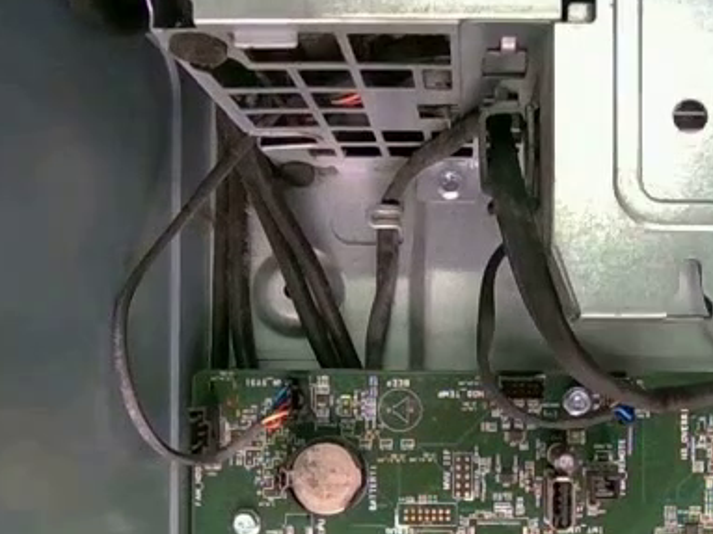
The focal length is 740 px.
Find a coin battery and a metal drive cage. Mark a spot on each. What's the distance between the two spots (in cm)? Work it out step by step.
Coin battery: at (326, 475), depth ≈ 20.4 cm
Metal drive cage: at (689, 101), depth ≈ 12.9 cm
Offset across the image ≈ 10.9 cm
Depth offset = 20.4 − 12.9 = 7.5 cm
Distance = √(offset across the image² + depth offset²) = √(10.9² + 7.5²) = 13.2 cm
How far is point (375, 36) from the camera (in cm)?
13.8
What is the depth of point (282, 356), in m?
0.23
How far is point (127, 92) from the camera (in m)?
0.17
